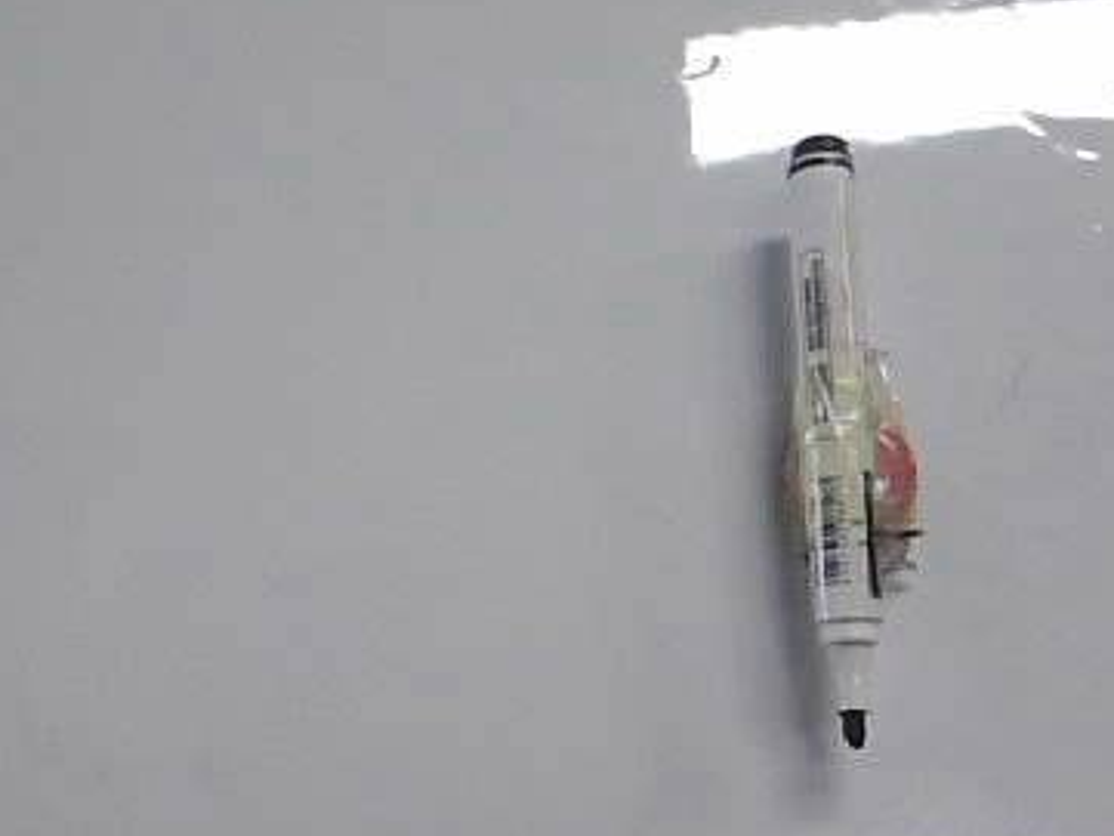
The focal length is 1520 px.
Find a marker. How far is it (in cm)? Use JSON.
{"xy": [850, 439], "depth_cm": 32.4}
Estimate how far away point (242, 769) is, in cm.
32.8
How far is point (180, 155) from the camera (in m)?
0.366
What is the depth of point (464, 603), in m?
0.338
